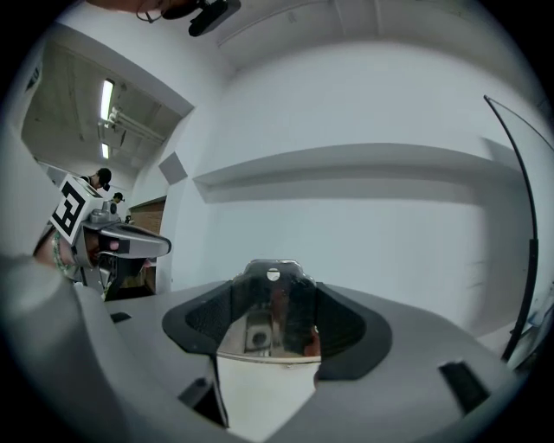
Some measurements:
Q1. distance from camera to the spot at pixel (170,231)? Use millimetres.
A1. 817

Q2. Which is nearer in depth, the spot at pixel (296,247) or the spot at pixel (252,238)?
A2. spot at pixel (296,247)

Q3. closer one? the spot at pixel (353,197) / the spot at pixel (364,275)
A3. spot at pixel (364,275)

